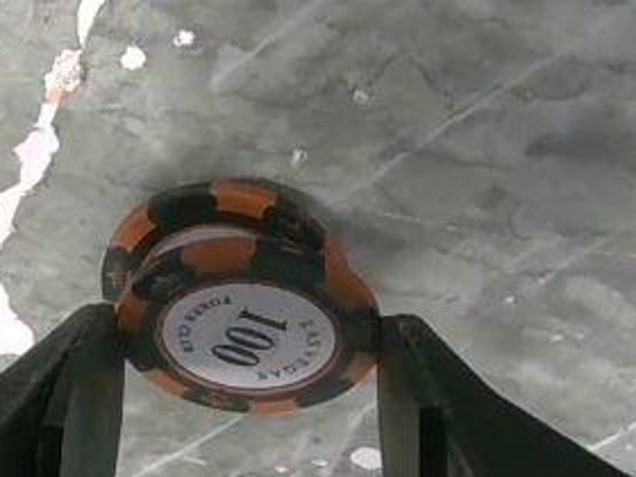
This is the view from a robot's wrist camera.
Input: Where along the depth axis is the spot at (444,450), counting from the camera?
a: 5.6 inches
b: 3.5 inches
Output: b
Input: what depth is the spot at (582,244) at
a: 6.7 inches
b: 1.9 inches
c: 3.6 inches
Output: a
Input: Check whether the distance from the camera to the spot at (369,53) exceeds 8.4 inches.
a: Yes
b: No
Output: b
Input: How far away from the viewer does the spot at (328,203) sit?
a: 6.6 inches
b: 3.4 inches
Output: a
Input: From this vantage point, how far off is the spot at (62,153)?
a: 1.6 inches
b: 3.2 inches
c: 6.4 inches
d: 12.9 inches
Output: c
Input: Depth reading at the spot at (189,44)?
a: 5.9 inches
b: 9.5 inches
Output: a
Input: i need the depth for the spot at (348,157)
a: 10.8 inches
b: 6.3 inches
Output: b
